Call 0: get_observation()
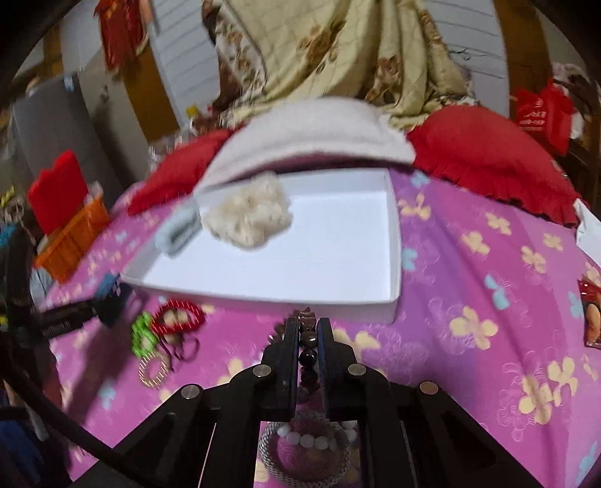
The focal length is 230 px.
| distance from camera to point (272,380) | 7.5 centimetres |
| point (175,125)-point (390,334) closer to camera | point (390,334) |
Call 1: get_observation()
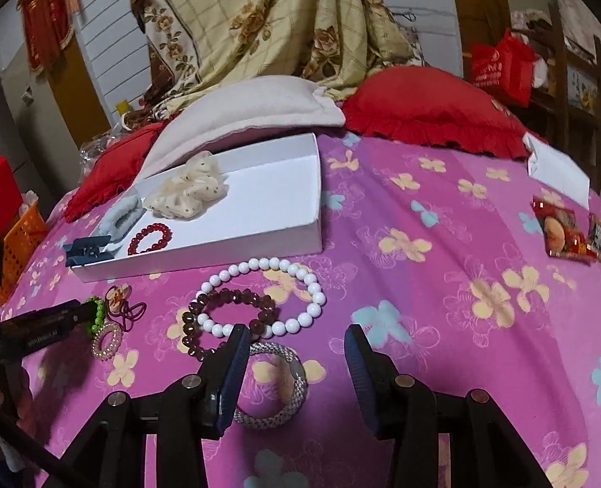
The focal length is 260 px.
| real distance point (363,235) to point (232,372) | 16.8 centimetres |
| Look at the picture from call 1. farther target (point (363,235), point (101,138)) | point (101,138) |
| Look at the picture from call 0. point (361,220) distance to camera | 26.1 centimetres |
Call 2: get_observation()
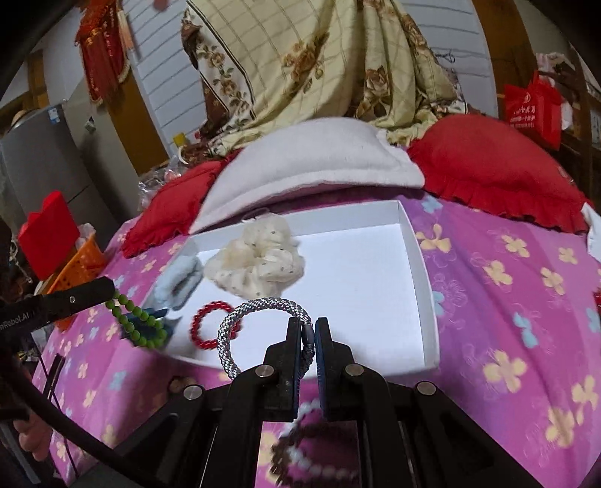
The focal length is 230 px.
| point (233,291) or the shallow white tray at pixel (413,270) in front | the shallow white tray at pixel (413,270) |
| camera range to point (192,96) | 83.7 centimetres |
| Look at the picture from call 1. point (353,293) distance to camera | 17.8 centimetres |
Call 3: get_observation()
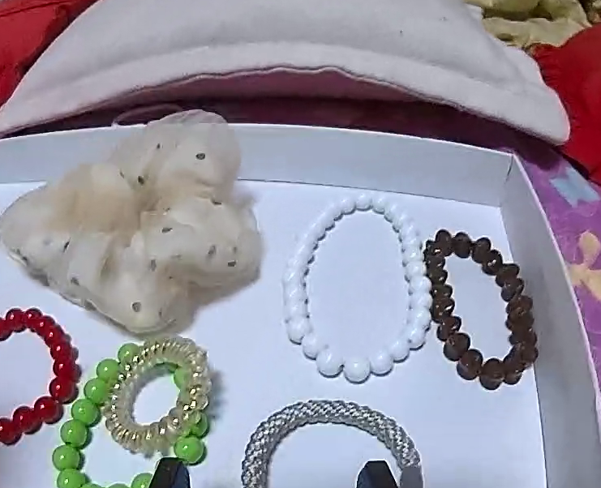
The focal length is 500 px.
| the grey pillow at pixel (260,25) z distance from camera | 30.7 centimetres |
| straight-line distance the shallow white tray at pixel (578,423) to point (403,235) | 12.5 centimetres |
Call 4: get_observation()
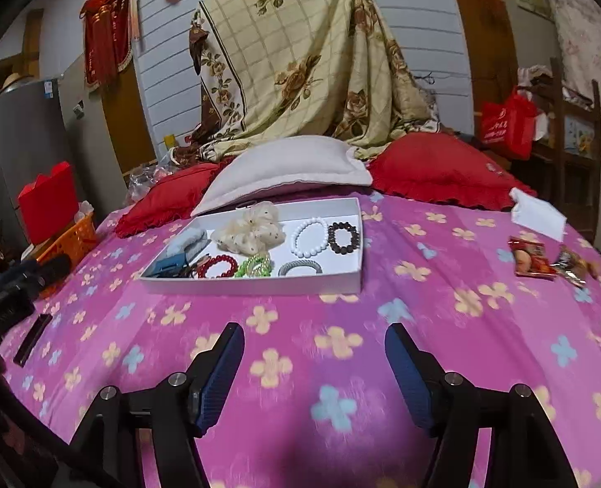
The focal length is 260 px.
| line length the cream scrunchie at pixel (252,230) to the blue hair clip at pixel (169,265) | 15.2 centimetres |
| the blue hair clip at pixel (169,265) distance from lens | 37.6 centimetres |
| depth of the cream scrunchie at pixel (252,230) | 40.8 centimetres |
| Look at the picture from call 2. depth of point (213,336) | 22.7 centimetres |
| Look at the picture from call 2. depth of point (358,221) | 28.9 centimetres |
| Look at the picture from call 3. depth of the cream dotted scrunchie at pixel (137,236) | 19.1 centimetres |
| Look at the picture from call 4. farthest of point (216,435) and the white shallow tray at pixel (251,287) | the white shallow tray at pixel (251,287) |
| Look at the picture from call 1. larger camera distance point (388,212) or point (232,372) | point (388,212) |
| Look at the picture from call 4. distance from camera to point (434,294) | 25.2 centimetres |
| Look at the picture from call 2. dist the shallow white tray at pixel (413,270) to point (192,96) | 126.0 centimetres |
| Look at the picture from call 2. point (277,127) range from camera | 72.5 centimetres |
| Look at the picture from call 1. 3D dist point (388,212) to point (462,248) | 7.7 centimetres |
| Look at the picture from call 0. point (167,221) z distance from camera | 30.4 centimetres |
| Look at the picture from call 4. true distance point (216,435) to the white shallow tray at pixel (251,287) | 18.5 centimetres |
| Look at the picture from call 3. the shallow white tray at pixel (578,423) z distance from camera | 13.5 centimetres |
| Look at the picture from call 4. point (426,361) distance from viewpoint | 7.6 centimetres |
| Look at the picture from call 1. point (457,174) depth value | 26.7 centimetres |
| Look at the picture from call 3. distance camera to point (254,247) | 21.4 centimetres |
